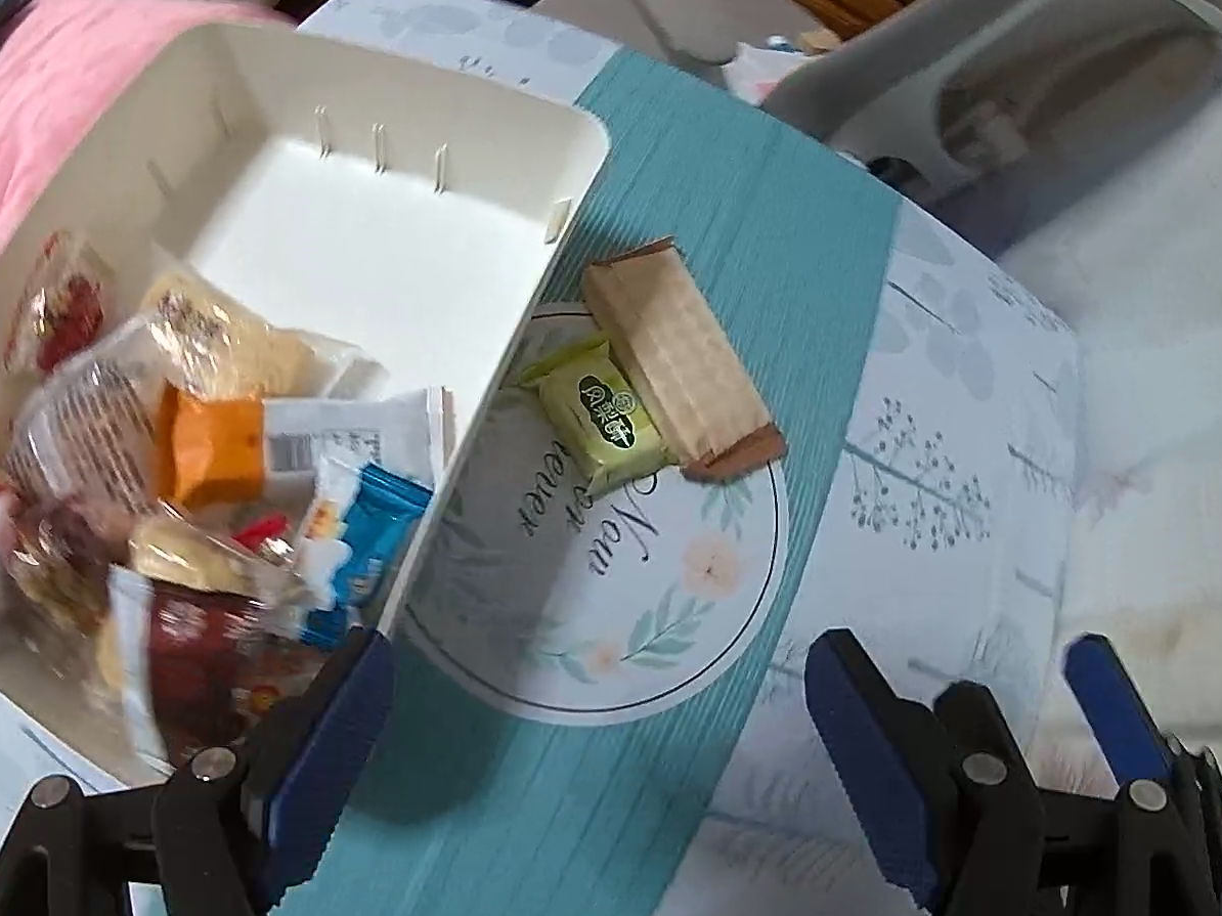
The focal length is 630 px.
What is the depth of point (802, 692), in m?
0.299
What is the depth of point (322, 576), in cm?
20.9
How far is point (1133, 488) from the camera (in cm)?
32.1
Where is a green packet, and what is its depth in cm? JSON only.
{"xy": [587, 400], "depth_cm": 29.0}
